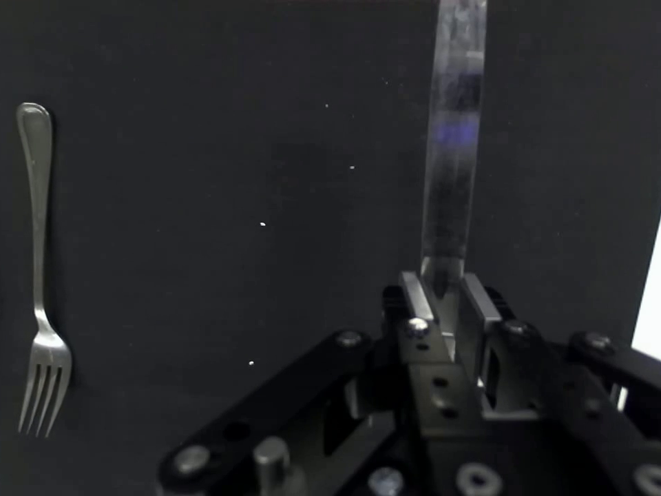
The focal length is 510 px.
Need depth of the fork @ <40, 262> from the camera.
28.7 centimetres

Which one is more in the foreground, the black mat @ <223, 207> or the shiny strip @ <452, 158>?
the shiny strip

Distance of the surface at <242, 147> from the lens?
25.5 centimetres

